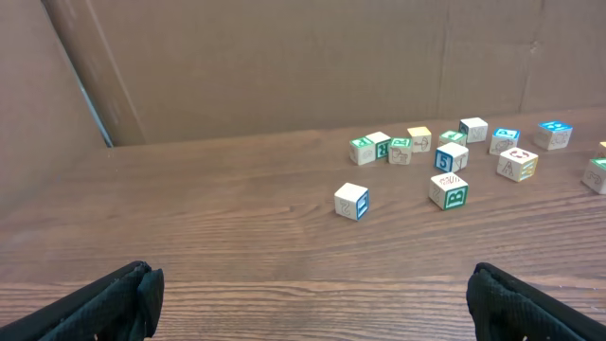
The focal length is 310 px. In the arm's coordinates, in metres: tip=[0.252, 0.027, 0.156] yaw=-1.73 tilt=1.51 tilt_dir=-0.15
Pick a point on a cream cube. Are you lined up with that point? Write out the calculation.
Cream cube: at (518, 161)
Spot straight below the gripper: below the image
Error right in the image: about 0.254 m
Error up in the image: about 0.274 m
Image right, in the arm's axes = (cos(yaw), sin(yaw)) = (cos(-1.73), sin(-1.73)) = (-0.159, -0.987)
Image up, in the arm's axes = (-sin(yaw), cos(yaw)) = (0.987, -0.159)
Move = error right * image right + error up * image up = 0.254 * (-0.159, -0.987) + 0.274 * (0.987, -0.159) = (0.230, -0.294) m
Target = tip + move = (0.252, 0.027) + (0.230, -0.294) = (0.482, -0.267) m
Length of the move = sqrt(0.230^2 + (-0.294)^2) = 0.373 m
Lined up (within 0.02 m)? 0.373 >= 0.02, so no
